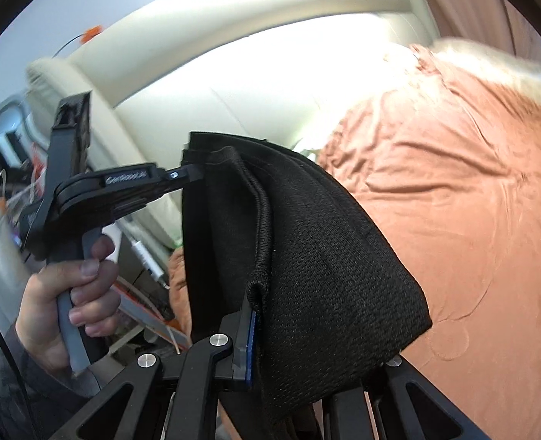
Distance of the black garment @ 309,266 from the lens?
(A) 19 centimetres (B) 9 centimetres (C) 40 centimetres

B

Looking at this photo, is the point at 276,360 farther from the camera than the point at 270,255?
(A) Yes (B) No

B

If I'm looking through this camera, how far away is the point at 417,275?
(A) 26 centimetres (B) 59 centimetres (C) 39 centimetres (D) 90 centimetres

A

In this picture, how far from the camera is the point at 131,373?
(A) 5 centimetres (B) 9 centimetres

A

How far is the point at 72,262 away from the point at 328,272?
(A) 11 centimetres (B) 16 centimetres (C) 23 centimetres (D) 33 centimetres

B

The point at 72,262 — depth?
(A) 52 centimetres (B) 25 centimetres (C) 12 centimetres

C

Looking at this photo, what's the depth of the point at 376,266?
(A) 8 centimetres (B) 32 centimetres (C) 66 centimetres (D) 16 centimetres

A

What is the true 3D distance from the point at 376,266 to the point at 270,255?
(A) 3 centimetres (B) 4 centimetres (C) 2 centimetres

B

